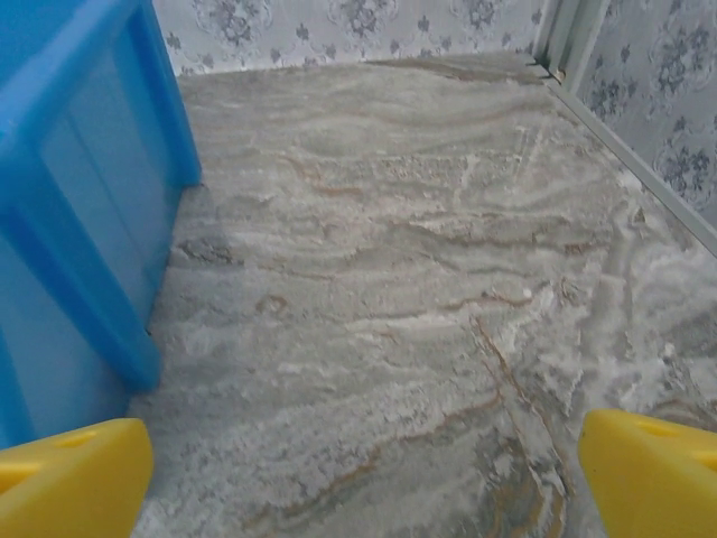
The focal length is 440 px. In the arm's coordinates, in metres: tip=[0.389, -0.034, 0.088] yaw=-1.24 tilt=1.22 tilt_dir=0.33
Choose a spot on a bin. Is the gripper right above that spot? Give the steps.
Bin: at (98, 151)
Where the gripper would land: (366, 527)
Gap right in the picture ≈ -0.094 m
Gap up in the picture ≈ 0.100 m
Picture right, in the arm's axes = (cos(yaw), sin(yaw)) = (cos(-1.24), sin(-1.24)) = (0.325, -0.946)
Picture up, in the arm's axes = (-sin(yaw), cos(yaw)) = (0.946, 0.325)
Move = gap right × picture right + gap up × picture up = -0.094 × (0.325, -0.946) + 0.100 × (0.946, 0.325) = (0.064, 0.121) m
Goal = tip + move = (0.389, -0.034) + (0.064, 0.121) = (0.453, 0.087) m
Distance to move = √(0.064² + 0.121²) = 0.137 m
Lined up (within 0.02 m)? 0.137 ≥ 0.02, so no
